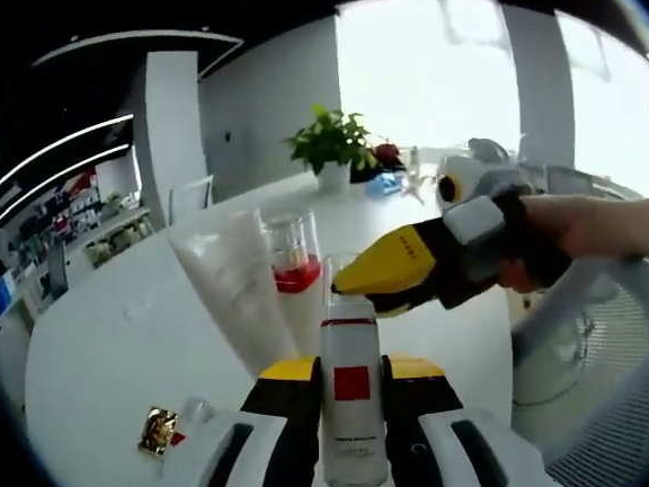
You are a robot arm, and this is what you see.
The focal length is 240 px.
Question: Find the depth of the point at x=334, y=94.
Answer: about 2.065 meters

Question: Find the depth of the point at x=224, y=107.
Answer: about 2.565 meters

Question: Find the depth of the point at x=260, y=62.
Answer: about 2.164 meters

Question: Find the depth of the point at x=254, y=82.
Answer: about 2.306 meters

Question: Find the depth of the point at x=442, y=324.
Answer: about 0.255 meters

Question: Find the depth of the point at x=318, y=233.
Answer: about 0.568 meters

